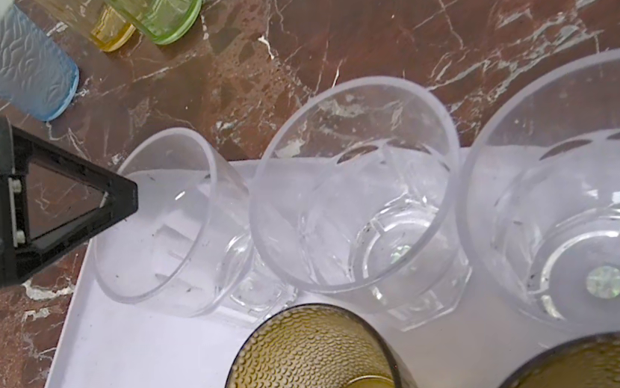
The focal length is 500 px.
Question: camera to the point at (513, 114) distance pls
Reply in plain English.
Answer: About 18.2cm from the camera.

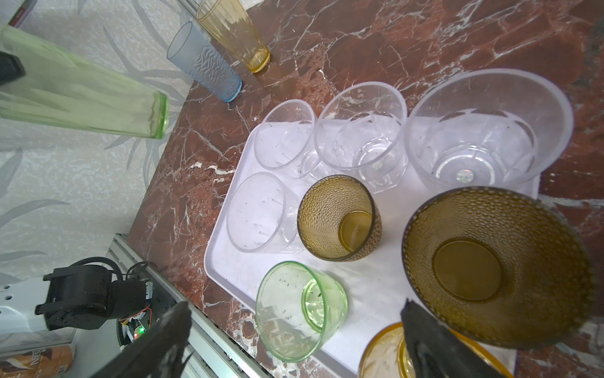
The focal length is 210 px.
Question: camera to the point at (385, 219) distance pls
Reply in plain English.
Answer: About 23.9cm from the camera.

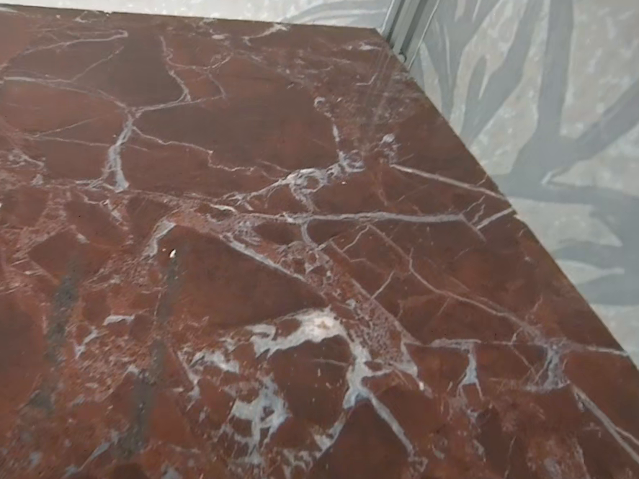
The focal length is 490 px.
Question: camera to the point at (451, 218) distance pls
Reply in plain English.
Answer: About 35.1cm from the camera.

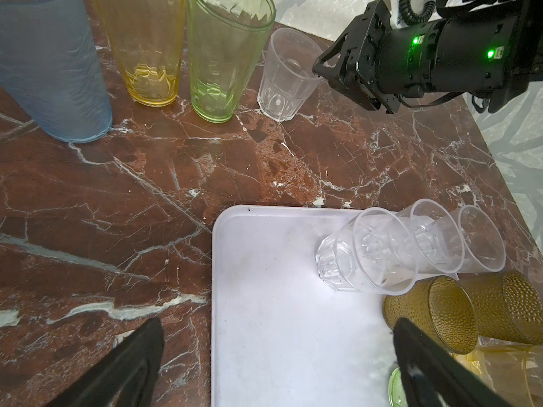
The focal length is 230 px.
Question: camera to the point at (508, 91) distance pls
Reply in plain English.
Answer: About 17.1cm from the camera.

